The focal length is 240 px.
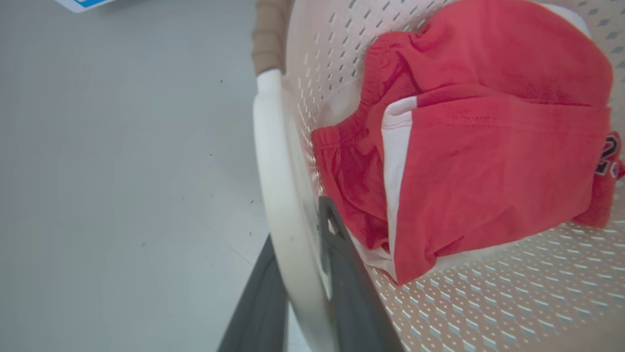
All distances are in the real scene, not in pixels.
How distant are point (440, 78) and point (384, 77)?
0.129 feet

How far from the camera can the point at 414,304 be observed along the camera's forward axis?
17.8 centimetres

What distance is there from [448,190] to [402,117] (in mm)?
59

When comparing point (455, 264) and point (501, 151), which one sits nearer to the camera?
point (501, 151)

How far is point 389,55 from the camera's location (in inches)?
6.89

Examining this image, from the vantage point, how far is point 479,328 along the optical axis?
6.11 inches

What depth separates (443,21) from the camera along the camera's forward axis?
0.160 m

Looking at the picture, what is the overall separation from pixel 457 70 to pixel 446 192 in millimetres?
85

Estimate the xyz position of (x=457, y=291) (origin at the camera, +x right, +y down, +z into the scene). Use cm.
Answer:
(11.5, 8.3, 18.4)

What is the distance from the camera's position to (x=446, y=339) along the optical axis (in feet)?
0.501

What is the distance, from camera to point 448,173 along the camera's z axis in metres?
0.161

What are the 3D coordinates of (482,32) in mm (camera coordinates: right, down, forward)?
(119, -107, 161)

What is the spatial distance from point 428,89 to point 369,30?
0.058 meters

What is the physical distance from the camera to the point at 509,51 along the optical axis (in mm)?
162

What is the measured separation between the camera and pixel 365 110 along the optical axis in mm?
197

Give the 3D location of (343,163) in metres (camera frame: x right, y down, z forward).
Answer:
(0.026, -0.019, 0.201)

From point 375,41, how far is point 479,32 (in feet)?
0.233

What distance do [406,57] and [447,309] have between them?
18.5 centimetres

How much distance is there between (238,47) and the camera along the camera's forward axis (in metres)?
0.280
